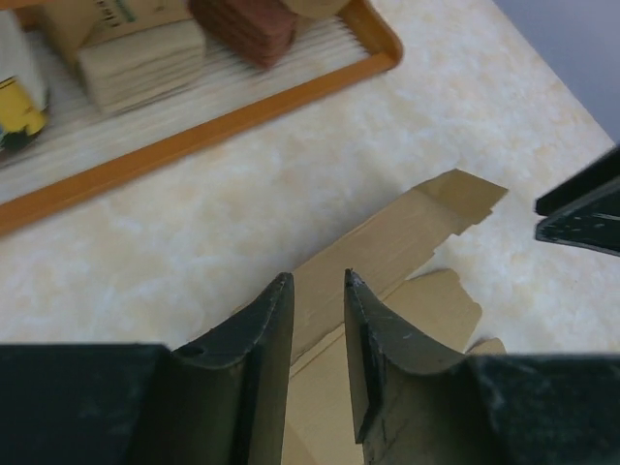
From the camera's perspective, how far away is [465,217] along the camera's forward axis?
298mm

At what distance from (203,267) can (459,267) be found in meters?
0.263

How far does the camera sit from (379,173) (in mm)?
414

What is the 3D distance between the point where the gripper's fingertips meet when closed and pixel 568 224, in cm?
19.1

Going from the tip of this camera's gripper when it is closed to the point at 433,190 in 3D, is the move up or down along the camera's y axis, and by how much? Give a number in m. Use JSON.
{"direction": "up", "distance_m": 0.055}

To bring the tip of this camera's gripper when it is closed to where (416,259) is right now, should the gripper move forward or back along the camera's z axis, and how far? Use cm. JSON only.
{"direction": "forward", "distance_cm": 11.9}

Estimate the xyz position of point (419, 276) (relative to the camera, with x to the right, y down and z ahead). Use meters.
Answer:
(0.106, 0.044, 0.382)

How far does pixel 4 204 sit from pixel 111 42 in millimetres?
145

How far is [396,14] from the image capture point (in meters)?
0.521

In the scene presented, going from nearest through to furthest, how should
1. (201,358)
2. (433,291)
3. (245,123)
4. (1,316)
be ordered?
(201,358) → (1,316) → (245,123) → (433,291)

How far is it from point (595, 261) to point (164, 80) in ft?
1.756

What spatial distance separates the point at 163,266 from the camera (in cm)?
31.2

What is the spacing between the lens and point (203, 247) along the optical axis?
328 millimetres

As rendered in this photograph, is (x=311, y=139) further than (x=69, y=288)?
Yes

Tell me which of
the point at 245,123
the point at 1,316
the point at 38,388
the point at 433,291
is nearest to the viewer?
the point at 38,388

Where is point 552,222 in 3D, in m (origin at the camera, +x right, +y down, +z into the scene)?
(0.157, -0.007, 0.248)

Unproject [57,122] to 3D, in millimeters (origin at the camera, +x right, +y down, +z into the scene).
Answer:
(-221, -95, 321)

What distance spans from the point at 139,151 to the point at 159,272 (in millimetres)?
103

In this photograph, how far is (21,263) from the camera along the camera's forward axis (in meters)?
0.281

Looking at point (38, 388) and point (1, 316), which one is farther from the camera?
point (1, 316)

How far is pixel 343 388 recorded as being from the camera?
0.321 m

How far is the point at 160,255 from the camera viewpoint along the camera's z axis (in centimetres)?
31.4

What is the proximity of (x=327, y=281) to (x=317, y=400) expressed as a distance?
0.123 m

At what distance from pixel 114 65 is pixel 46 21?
0.069m

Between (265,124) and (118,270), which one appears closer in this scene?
(118,270)

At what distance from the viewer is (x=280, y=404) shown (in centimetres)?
10.6

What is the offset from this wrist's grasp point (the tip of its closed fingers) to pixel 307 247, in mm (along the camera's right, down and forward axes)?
(-8, -6, 208)
